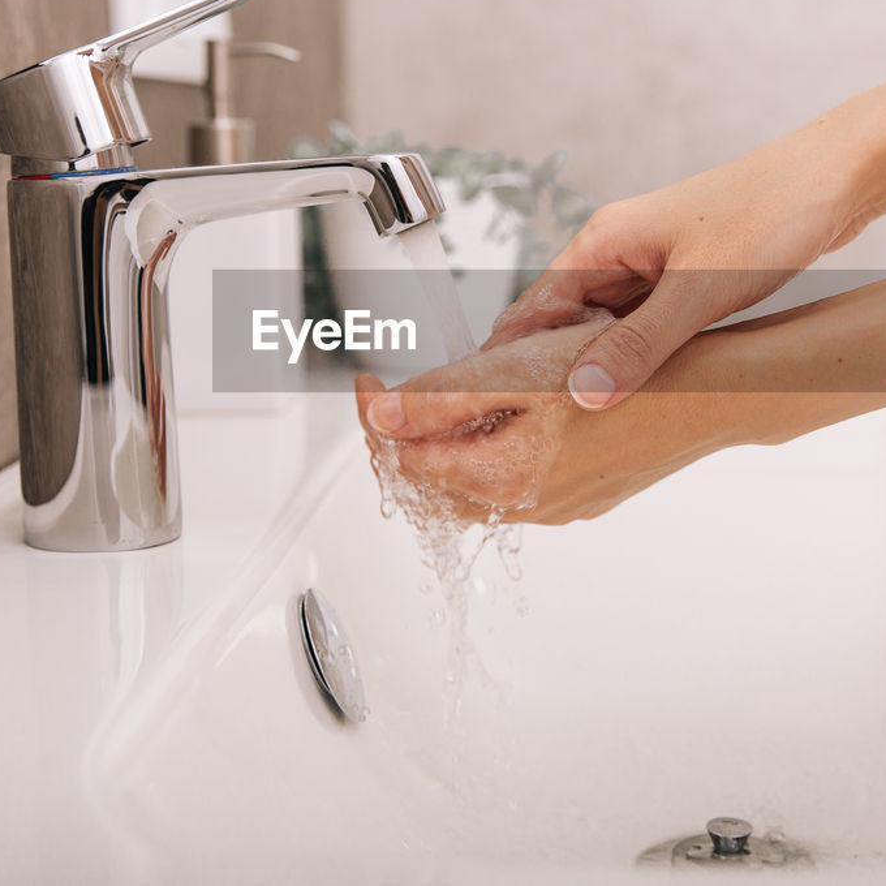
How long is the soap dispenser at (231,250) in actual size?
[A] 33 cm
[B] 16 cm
[B]
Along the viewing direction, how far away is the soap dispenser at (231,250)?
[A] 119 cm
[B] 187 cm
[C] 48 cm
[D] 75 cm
[D]
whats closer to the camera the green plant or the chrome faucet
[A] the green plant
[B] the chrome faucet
[B]
